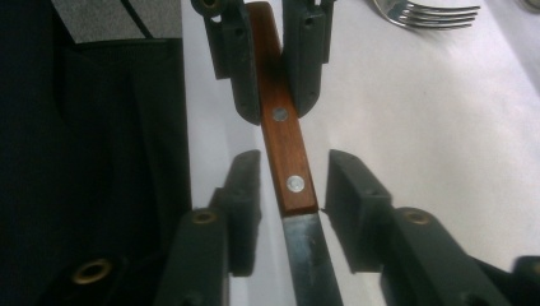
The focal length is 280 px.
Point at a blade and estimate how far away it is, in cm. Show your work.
Location: (312, 262)
Edge pixels: (290, 266), (329, 258)
Span in the image = sqrt((329 - 290)**2 + (266 - 258)**2) = 40 px
True span ~ 1.3 cm
Depth = focal length * true span / span in the image = 280 * 1.3 / 40 = 9.1 cm
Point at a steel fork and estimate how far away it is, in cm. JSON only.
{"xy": [426, 14], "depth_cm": 18.8}
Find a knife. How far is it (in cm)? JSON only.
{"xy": [289, 167], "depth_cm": 9.7}
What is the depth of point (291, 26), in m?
0.091
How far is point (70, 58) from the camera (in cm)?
21.9
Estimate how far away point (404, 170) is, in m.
0.153
